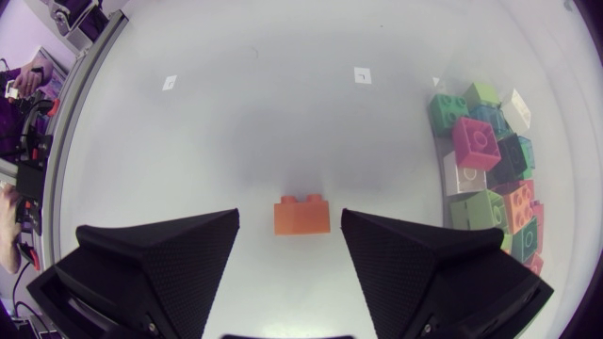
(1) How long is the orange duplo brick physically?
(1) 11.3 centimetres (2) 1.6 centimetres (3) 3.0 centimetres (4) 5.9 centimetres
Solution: 3
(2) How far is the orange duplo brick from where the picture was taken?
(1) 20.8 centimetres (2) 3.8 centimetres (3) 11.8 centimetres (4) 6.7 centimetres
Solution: 3
